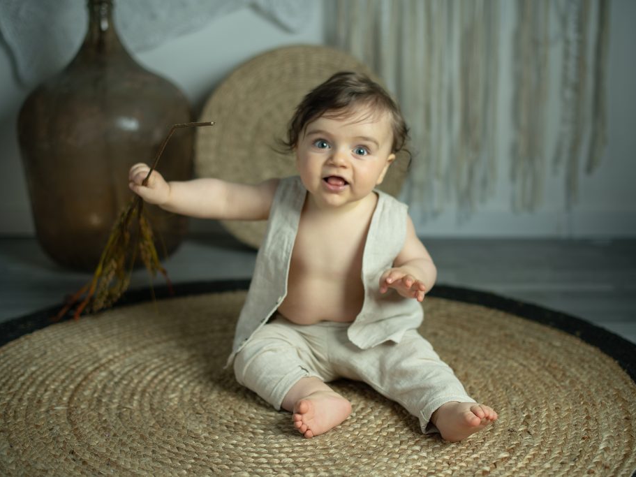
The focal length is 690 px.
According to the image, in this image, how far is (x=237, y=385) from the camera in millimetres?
976

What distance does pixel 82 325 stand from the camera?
1177 millimetres

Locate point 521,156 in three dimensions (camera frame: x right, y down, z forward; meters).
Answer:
(0.54, -0.22, 1.83)

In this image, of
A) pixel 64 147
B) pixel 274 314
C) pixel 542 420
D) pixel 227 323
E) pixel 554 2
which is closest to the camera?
pixel 542 420

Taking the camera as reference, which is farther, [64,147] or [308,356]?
[64,147]

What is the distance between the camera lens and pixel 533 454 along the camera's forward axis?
78cm

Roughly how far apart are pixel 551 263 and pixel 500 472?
100cm

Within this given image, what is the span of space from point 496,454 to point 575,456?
0.29 feet

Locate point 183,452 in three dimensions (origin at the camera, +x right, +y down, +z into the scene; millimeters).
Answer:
(-154, 245, 788)

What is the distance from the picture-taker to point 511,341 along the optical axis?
3.66ft

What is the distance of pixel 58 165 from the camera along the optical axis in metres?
1.50

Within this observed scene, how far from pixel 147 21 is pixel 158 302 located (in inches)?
32.7

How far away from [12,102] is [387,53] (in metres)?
1.00

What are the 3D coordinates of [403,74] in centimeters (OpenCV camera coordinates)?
(22, -43, 179)

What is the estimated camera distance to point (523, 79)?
5.85 ft

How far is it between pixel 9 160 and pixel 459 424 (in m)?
1.55

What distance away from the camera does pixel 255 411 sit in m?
0.90

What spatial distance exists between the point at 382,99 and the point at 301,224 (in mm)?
212

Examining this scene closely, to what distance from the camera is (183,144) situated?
5.20 feet

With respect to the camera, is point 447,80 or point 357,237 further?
point 447,80

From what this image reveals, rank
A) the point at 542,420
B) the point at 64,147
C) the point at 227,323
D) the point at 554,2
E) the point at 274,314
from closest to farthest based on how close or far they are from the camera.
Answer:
the point at 542,420
the point at 274,314
the point at 227,323
the point at 64,147
the point at 554,2

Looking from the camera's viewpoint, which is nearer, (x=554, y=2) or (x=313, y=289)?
(x=313, y=289)

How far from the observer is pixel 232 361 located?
102cm
